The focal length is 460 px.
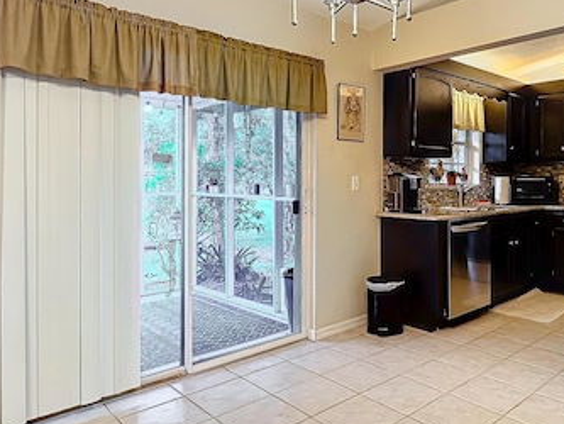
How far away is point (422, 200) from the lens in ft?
14.8

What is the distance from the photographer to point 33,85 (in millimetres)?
2622

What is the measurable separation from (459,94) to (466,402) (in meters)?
3.04

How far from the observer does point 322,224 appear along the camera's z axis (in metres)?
3.78

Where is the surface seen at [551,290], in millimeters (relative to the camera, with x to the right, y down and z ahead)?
(3016, 890, 4732)

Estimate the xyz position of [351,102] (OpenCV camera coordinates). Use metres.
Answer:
(0.62, -0.95, 3.86)

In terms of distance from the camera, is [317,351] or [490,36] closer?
[490,36]

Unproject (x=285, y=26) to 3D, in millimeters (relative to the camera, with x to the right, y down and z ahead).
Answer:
(46, -1432, 3478)

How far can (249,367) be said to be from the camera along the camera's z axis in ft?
11.0

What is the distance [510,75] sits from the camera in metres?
5.32

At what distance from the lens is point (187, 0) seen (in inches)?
120

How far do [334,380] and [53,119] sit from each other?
2.21m

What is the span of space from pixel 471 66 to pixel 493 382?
128 inches

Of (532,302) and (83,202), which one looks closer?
(83,202)

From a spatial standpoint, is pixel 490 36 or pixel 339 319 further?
pixel 339 319

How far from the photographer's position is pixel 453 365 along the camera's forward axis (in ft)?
10.0

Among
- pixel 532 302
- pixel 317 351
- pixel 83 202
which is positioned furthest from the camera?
pixel 532 302

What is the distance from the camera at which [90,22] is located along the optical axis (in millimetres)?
2675

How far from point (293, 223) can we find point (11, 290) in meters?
1.93

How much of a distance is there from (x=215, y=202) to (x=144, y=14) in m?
2.15

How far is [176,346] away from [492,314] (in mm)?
2748

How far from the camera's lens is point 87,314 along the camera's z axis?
2890mm

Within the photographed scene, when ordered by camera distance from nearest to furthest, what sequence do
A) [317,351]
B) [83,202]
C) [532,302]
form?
[83,202] → [317,351] → [532,302]
